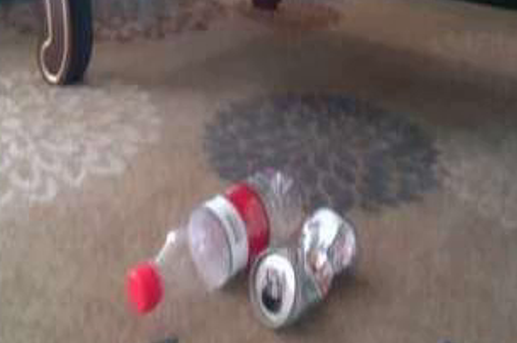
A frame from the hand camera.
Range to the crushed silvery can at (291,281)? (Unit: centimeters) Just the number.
50.5
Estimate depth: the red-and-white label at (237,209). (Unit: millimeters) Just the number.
546
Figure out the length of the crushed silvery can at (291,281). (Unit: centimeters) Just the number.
11.7
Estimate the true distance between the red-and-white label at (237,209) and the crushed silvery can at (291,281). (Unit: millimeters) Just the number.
81
